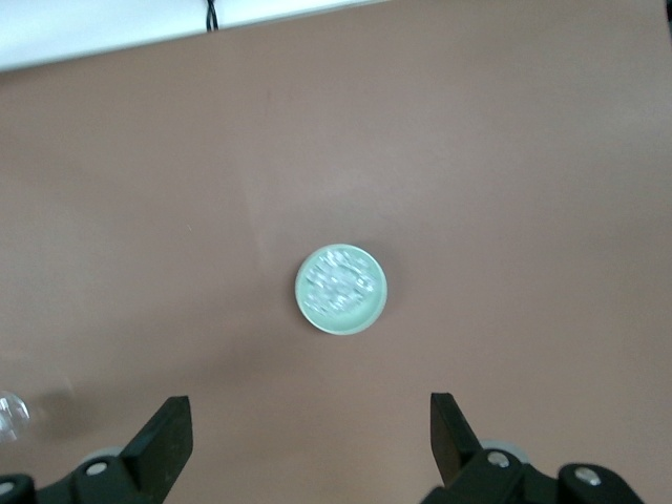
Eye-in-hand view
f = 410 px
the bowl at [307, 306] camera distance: 0.623 m
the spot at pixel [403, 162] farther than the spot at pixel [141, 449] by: 0.542 m
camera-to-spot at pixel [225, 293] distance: 0.647 m
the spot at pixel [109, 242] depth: 0.629 m
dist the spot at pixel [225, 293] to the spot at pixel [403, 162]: 0.355 m
